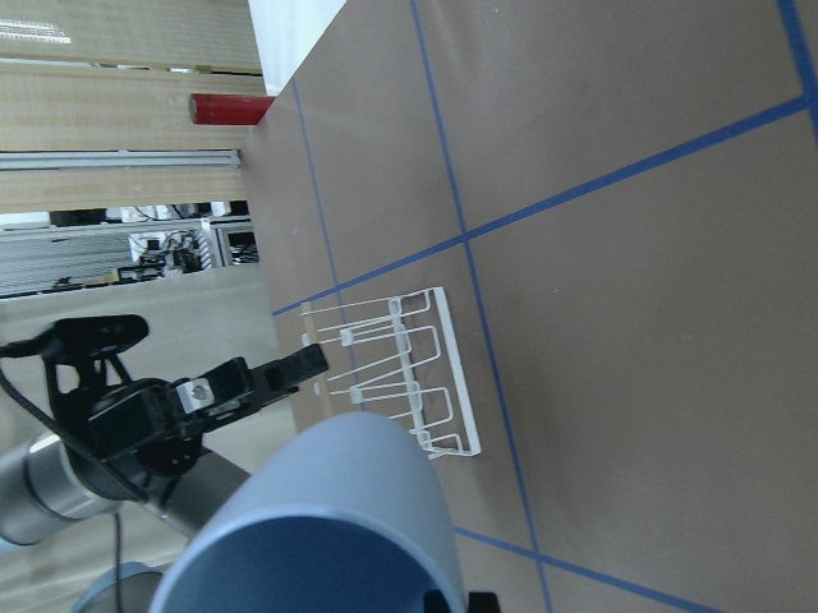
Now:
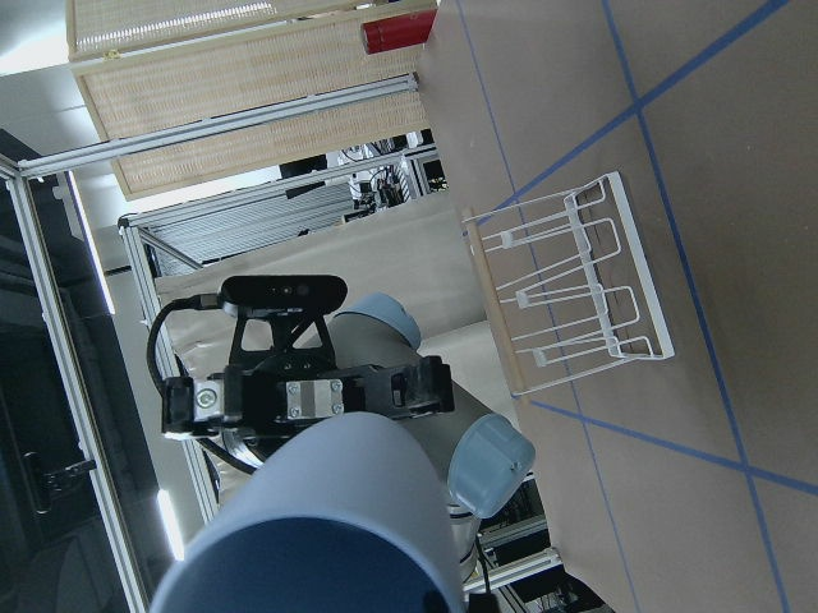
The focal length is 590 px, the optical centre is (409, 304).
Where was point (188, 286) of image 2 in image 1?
out of view
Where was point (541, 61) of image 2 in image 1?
[378, 177]
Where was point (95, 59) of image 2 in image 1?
out of view
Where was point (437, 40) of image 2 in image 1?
[269, 127]
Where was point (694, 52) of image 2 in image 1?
[519, 207]
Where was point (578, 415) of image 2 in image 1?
hidden
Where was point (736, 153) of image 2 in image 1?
[547, 293]
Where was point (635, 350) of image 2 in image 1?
[446, 445]
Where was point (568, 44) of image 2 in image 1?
[406, 169]
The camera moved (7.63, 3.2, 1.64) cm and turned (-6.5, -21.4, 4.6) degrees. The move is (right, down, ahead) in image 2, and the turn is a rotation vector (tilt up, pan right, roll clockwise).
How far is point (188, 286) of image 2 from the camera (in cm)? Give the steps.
Same point in image 1: out of view, so can't triangulate
Estimated depth ≈ 191.3 cm
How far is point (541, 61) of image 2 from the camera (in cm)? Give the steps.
Same point in image 1: (378, 177)
Lens distortion: small
Corrected for the turn = (378, 177) rotated by (6.5, 21.4, -4.6) degrees = (594, 90)
Shift in x = 594 - 541 = 53 px
Pixels from centre = 594 - 409 = 185 px
Depth = (focal length * move right - pixels from centre * move ahead) / shift = (590 * 7.63 - 185 * 1.64) / 53 = (4501.7 - 303.4) / 53 = 4198.3 / 53 = 79.2 cm
